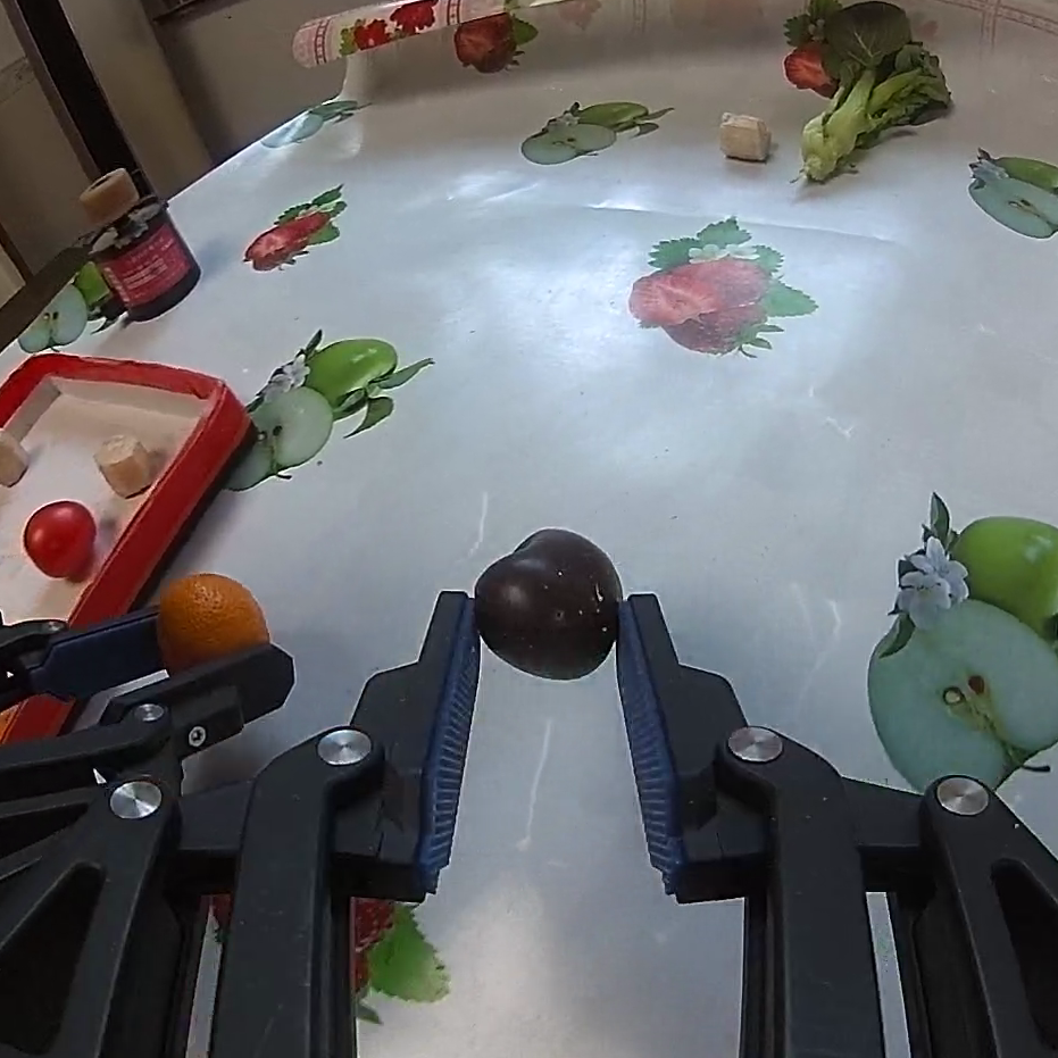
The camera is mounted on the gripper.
**I want the one farther from the camera, the small block at column 741, row 135 or the dark purple-brown round fruit.**
My answer is the small block.

**Any idea how wide the dark purple-brown round fruit is (cm)?**
It's about 2.6 centimetres across.

**How distant is the red-rimmed tray at column 59, row 402 from the red label at column 148, row 268 (cm)?**
Straight line: 9.7 centimetres.

**How far from the small block at column 741, row 135 is the dark purple-brown round fruit at column 546, row 607 (cm)?**
I'd say 30.5 centimetres.

**How far away from the viewer does the red label sit (cm)?**
It's about 36.5 centimetres away.

